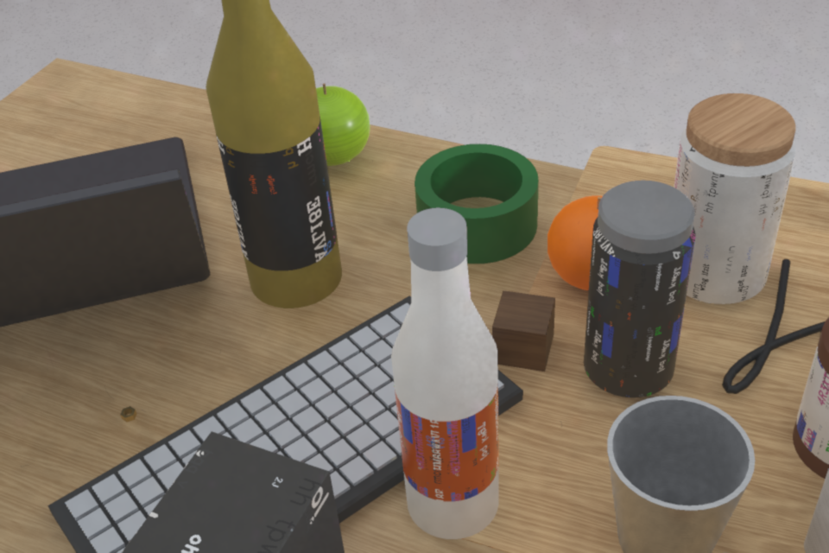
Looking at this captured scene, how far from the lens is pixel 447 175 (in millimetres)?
891

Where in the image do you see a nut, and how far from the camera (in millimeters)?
[128,411], 752 millimeters

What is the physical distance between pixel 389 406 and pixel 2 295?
0.303 meters

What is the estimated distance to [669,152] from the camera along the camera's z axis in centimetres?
199.9

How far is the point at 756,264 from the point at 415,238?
0.355 m

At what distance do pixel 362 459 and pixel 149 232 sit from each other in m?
0.223

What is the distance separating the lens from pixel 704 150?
71.7cm

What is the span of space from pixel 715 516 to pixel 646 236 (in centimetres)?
17.0

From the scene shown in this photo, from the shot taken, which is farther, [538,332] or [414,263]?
[538,332]

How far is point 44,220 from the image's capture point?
678mm

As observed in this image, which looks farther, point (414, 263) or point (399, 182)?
point (399, 182)

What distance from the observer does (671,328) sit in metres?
0.690

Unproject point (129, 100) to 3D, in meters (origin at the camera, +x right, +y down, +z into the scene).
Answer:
(-0.294, -0.181, 1.071)

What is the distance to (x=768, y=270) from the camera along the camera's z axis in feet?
2.617

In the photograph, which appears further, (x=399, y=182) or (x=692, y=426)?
(x=399, y=182)

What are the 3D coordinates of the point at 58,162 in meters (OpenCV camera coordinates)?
(-0.334, -0.106, 0.974)

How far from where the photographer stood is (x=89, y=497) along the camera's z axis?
2.222 ft

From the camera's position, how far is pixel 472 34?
238.1cm
